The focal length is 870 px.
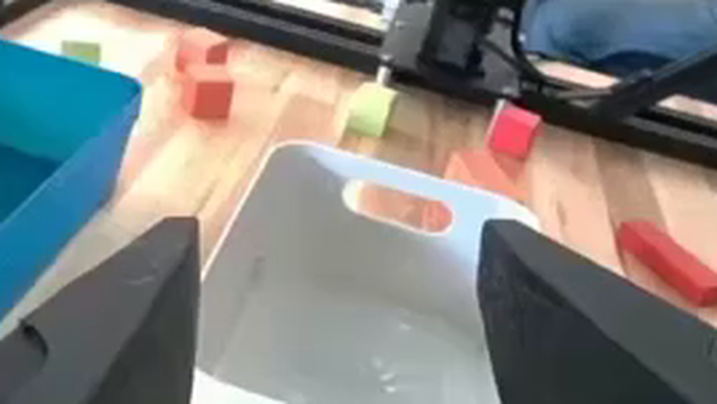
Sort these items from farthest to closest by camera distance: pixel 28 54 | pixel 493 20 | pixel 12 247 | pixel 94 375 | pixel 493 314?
pixel 493 20 → pixel 28 54 → pixel 12 247 → pixel 493 314 → pixel 94 375

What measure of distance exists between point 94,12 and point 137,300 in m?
0.727

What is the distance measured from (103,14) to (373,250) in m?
0.416

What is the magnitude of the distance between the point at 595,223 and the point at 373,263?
0.225m

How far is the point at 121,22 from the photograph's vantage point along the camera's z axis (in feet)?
2.429

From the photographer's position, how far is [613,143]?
772 mm

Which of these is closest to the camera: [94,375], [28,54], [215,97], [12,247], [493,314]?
[94,375]

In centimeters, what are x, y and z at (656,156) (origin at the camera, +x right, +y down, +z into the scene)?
(25.2, -4.1, 76.5)

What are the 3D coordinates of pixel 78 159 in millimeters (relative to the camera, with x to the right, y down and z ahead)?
(-135, -21, 408)

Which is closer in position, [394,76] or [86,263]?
[86,263]

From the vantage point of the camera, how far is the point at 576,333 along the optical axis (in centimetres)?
8.3

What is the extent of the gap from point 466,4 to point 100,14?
0.324m

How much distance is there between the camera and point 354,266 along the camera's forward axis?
0.472 meters

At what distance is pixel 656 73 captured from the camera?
30.84 inches

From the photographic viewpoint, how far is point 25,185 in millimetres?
487

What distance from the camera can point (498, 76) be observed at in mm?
777

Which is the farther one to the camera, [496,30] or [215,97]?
[496,30]

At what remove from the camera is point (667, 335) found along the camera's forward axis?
7.7 cm

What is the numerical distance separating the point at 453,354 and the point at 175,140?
0.246m

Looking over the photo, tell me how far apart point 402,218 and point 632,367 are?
465 mm

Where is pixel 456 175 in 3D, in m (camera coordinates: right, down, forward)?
(0.068, -0.021, 0.636)

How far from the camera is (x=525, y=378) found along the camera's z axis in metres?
0.095
